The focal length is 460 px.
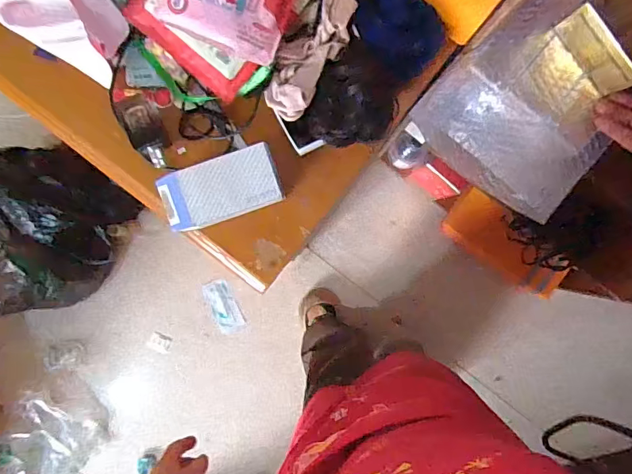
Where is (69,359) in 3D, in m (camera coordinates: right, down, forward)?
(-0.610, 0.304, 1.145)

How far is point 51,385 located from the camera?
1.123 m

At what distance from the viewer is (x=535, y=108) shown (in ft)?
1.574

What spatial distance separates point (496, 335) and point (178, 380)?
83.1cm

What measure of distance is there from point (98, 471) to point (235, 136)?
1.102 m

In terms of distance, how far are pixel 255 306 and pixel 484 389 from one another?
0.630 meters

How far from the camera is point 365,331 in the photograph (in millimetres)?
1184

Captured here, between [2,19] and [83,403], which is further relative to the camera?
[83,403]

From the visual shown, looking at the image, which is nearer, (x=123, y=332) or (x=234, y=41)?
(x=234, y=41)

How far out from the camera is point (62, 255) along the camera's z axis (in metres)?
1.045

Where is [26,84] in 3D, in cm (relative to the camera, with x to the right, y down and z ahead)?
(-32.1, -16.8, 51.4)

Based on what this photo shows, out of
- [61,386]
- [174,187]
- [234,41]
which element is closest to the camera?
[234,41]

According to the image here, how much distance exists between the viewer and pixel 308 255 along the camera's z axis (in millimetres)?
1173

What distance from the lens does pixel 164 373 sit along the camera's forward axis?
3.907 ft

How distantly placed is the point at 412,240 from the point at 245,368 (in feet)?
1.805

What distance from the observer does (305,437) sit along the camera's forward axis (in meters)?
0.572

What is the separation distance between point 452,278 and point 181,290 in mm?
693

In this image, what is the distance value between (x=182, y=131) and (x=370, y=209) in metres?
0.732

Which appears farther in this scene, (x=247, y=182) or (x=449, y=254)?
(x=449, y=254)

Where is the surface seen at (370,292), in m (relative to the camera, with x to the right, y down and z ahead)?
(0.145, 0.146, 1.189)

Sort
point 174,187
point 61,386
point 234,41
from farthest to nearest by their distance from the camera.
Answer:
point 61,386 > point 174,187 > point 234,41

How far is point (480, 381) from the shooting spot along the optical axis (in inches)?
46.27

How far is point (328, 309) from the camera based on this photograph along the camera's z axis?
3.824ft
